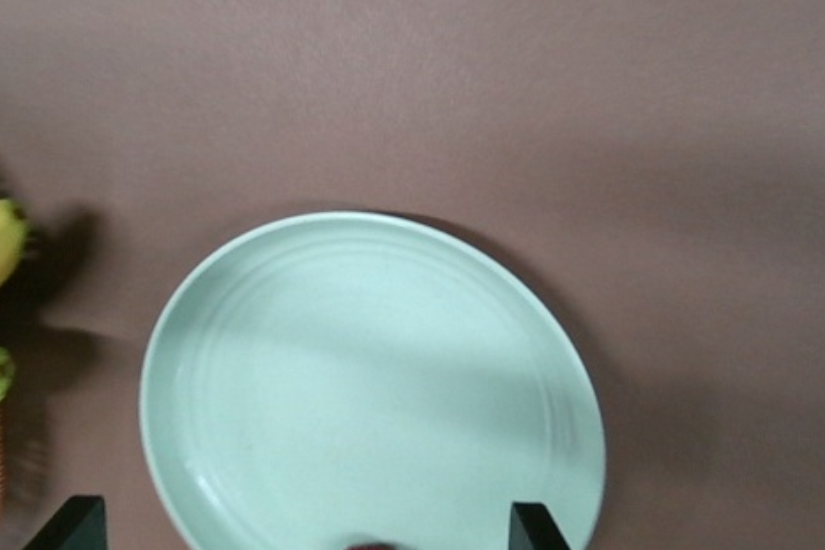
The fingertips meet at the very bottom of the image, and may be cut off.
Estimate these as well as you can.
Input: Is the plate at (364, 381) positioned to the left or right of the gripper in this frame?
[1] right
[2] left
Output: [1] right
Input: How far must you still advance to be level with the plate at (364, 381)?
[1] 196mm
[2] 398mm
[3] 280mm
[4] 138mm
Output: [4] 138mm
